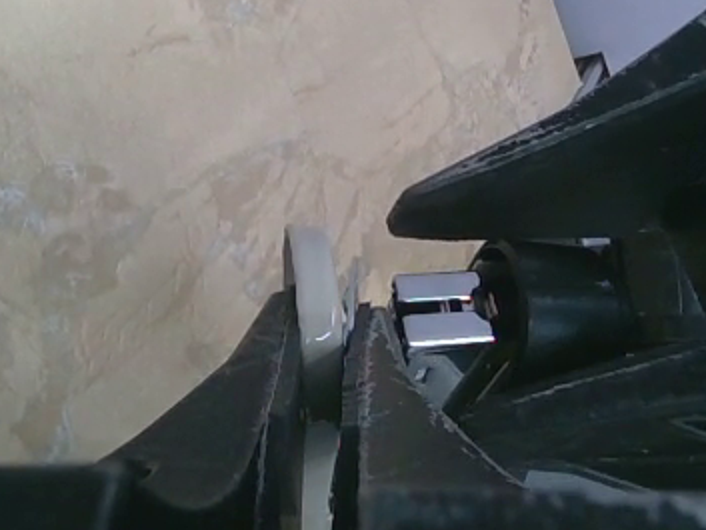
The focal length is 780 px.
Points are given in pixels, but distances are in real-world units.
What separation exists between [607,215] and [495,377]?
53 millimetres

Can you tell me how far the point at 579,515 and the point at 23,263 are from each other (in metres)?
0.263

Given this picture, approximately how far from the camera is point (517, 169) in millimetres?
153

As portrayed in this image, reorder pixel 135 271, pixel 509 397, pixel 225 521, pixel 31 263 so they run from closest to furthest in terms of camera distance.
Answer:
pixel 225 521 < pixel 509 397 < pixel 31 263 < pixel 135 271

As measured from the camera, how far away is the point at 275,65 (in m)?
0.371

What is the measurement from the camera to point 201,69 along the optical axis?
0.334m

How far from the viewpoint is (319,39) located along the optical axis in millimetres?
399

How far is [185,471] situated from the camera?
0.246 feet

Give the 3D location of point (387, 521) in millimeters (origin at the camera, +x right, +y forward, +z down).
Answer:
(2, 42, 13)

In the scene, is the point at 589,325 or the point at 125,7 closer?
the point at 589,325

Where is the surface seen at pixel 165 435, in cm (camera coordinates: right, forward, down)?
(-2.0, 8.6, 1.8)

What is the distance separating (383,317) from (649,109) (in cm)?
6.6

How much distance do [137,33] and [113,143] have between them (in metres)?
0.048

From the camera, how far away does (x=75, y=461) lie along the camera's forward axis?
278mm

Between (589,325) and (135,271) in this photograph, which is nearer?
(589,325)

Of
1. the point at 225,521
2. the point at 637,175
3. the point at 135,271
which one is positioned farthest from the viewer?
the point at 135,271

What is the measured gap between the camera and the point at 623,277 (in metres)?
0.169

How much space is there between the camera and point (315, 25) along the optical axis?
39.7cm

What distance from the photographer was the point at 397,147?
45.0 cm

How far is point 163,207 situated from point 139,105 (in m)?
0.042

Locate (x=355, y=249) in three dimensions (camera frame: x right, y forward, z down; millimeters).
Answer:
(1, 413, -9)

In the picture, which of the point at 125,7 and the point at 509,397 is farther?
the point at 125,7

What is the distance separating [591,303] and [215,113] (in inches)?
8.92
